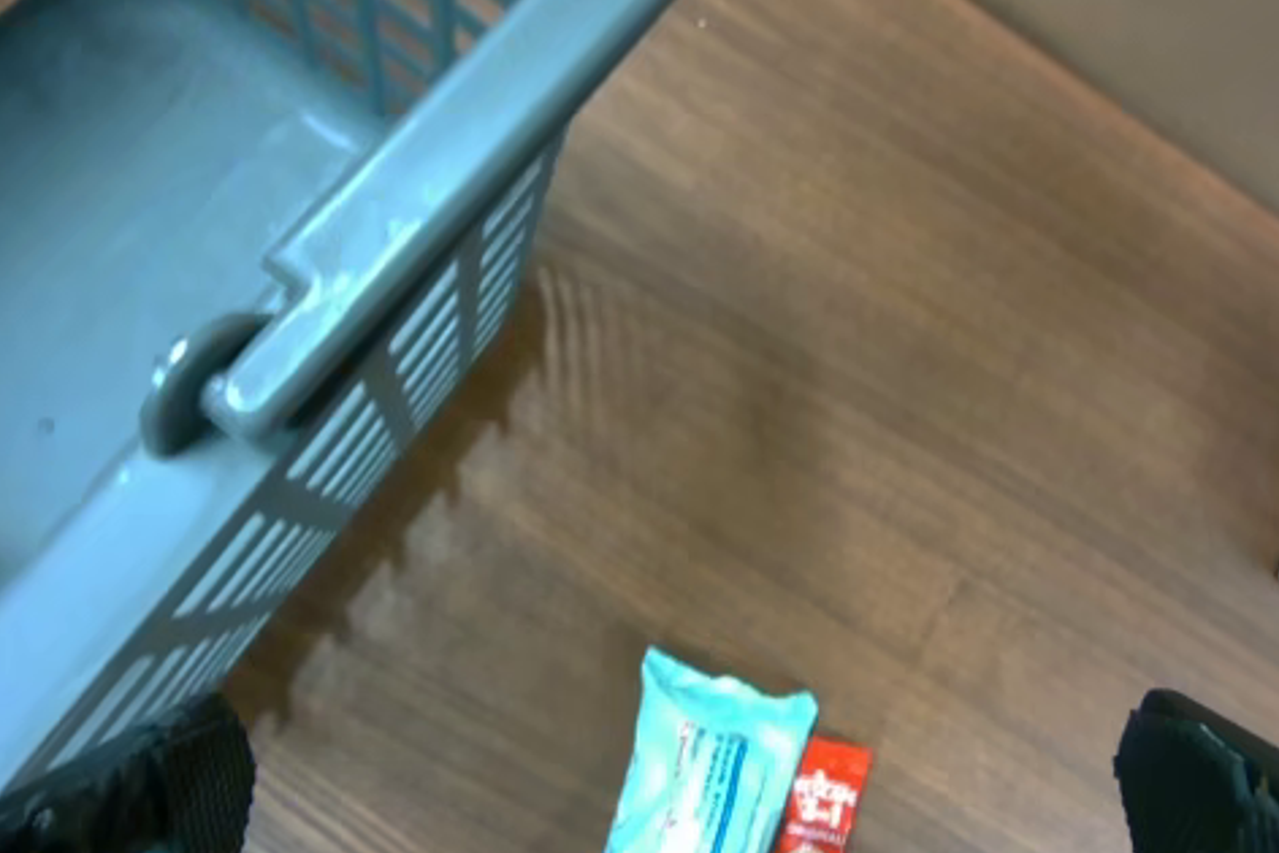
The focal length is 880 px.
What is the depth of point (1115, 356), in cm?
45.6
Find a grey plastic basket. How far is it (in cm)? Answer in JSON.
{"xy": [131, 174], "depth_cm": 36.4}
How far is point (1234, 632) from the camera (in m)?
0.436
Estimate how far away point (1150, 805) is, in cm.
9.0
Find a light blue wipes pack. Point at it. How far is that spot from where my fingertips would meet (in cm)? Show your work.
Where the fingertips would meet: pixel (681, 741), depth: about 9.5 cm
Light blue wipes pack: pixel (722, 735), depth: about 37.0 cm
Ahead = object depth - fingertip depth = 37.0 - 9.5 = 27.5 cm
Right of the fingertips: about 1.4 cm
Down from the fingertips: about 9.5 cm
Straight-line distance = sqrt(ahead^2 + right^2 + down^2) = sqrt(27.5^2 + 1.4^2 + 9.5^2) = 29.1 cm
